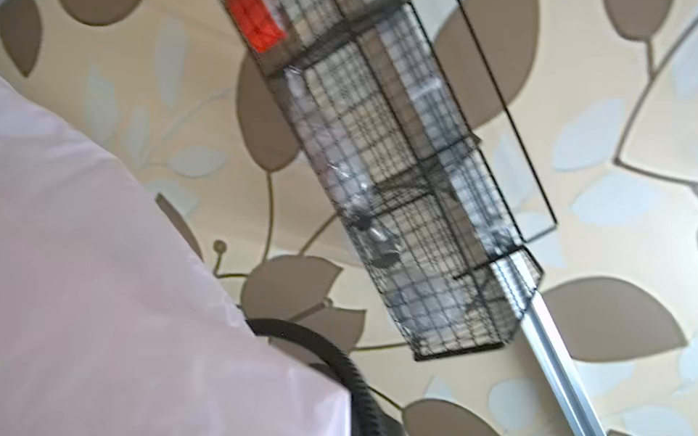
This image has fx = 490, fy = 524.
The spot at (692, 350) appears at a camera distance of 533 mm.
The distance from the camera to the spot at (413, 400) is 589 mm.
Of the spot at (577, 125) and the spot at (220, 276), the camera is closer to the spot at (577, 125).
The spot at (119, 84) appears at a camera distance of 526 mm.
